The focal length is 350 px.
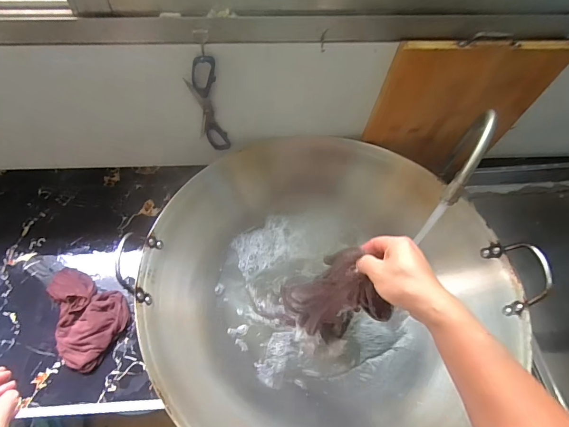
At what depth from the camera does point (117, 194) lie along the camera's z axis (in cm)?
74.5

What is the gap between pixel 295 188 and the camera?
75.2 cm

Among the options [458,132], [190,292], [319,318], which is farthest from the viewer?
[458,132]

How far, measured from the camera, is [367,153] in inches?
28.75

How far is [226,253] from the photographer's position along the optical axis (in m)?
0.690

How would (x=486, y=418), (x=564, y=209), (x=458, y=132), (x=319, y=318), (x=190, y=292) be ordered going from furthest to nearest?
(x=564, y=209)
(x=458, y=132)
(x=190, y=292)
(x=319, y=318)
(x=486, y=418)

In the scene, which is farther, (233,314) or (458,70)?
(233,314)

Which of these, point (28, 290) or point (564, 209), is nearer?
point (28, 290)

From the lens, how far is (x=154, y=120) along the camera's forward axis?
0.929m

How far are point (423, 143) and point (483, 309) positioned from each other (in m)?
0.319

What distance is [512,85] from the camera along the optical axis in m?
0.607

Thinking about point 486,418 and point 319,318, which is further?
point 319,318

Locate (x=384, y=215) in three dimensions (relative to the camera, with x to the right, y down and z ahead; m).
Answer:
(0.198, 0.004, 0.734)

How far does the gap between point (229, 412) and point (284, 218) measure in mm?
373

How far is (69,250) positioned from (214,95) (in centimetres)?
44.3

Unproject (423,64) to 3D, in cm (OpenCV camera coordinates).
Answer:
(21.3, -22.9, 56.9)

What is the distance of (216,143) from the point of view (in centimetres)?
67.5

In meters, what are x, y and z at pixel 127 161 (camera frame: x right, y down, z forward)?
(-0.415, -0.137, 0.900)

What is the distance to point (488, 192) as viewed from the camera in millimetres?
847

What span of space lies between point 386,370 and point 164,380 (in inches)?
14.40

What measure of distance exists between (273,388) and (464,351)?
0.339 meters

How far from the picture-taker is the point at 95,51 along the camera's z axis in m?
0.819

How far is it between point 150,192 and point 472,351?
0.652m
